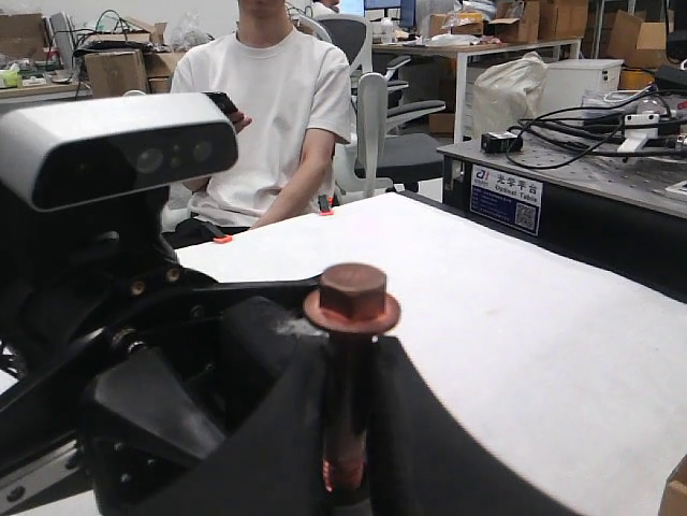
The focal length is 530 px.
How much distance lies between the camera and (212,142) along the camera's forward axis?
0.175 m

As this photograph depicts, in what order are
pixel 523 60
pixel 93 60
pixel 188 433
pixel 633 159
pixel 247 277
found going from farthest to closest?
pixel 523 60 > pixel 93 60 > pixel 633 159 > pixel 247 277 > pixel 188 433

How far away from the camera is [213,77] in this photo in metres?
1.223

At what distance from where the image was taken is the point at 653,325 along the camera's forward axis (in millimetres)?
424

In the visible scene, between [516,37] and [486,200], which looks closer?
[486,200]

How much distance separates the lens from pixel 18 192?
0.491ft

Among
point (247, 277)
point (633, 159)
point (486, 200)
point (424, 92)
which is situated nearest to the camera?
point (247, 277)

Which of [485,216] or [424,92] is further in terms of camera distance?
[424,92]

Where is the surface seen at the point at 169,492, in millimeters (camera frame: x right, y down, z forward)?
(-21, 31, 62)

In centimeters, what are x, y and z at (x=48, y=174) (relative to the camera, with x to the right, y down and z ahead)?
(-8.3, -1.6, 14.4)

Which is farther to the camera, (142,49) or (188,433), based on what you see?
(142,49)

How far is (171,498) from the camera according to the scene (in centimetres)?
6.1

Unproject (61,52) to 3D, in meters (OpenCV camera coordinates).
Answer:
(-1.542, -0.972, 2.817)

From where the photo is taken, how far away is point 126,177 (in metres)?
0.160

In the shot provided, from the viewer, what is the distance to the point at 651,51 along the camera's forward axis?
3.219 metres

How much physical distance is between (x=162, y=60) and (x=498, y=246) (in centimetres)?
185.9

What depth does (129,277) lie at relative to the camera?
0.166m

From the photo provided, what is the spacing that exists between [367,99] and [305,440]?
119.9 cm

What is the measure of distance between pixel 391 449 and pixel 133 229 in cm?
13.7

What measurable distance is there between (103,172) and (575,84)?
3468mm

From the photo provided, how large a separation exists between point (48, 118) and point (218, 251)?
470mm

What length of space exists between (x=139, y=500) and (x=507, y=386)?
28.0cm

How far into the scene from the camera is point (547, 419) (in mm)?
335
